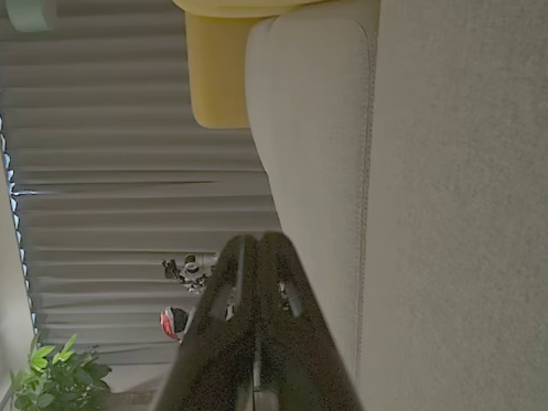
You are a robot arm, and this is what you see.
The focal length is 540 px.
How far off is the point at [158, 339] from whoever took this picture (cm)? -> Roughly 436.5 cm.
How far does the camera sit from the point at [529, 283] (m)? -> It's 0.204 m away.
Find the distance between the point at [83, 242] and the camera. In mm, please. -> 4090 mm from the camera.
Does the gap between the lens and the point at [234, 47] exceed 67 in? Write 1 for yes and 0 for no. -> 1
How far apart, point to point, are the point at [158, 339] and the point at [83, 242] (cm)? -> Estimated: 99.5 cm.
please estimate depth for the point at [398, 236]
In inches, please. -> Roughly 13.5 in.
